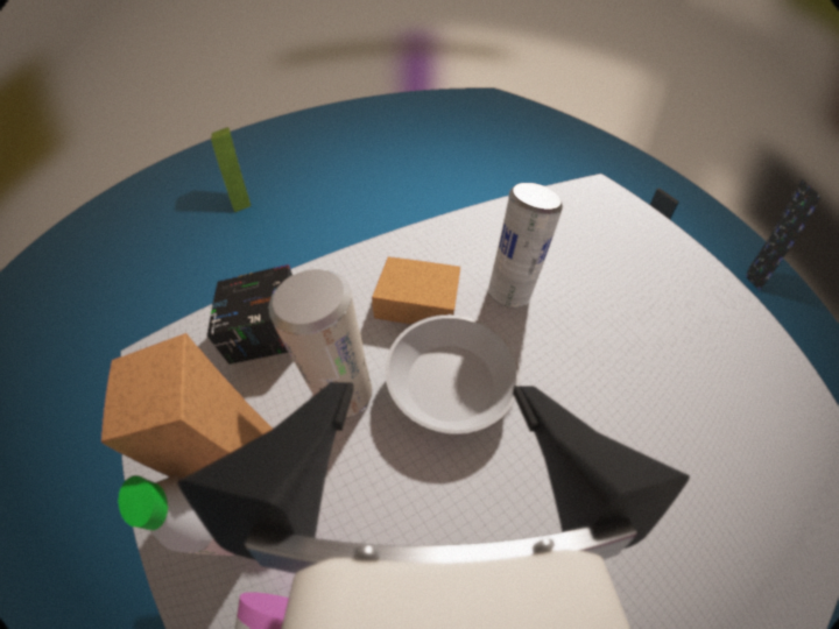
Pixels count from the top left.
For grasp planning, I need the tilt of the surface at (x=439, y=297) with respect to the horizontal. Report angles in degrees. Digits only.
0
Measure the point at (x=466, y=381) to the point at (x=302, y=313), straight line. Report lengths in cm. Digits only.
17.2
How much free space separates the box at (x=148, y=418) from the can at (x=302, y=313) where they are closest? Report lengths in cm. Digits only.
5.0
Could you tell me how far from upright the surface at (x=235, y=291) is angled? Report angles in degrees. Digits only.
90
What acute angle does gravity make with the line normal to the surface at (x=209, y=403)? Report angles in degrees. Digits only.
90
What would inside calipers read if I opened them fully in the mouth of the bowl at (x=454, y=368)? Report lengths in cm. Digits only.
11.2
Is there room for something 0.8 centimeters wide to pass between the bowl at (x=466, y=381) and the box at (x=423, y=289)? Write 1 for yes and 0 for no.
0
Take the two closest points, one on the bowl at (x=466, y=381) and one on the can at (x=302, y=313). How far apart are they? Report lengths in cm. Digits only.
1.4
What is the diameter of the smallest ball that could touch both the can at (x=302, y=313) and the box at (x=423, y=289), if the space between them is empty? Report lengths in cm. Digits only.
6.5
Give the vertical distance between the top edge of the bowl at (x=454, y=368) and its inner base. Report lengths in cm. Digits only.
2.5
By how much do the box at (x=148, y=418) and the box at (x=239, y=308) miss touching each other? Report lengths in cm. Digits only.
8.0
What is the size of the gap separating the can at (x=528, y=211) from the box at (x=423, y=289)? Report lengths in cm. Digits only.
3.6
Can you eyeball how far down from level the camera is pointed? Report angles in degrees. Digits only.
50
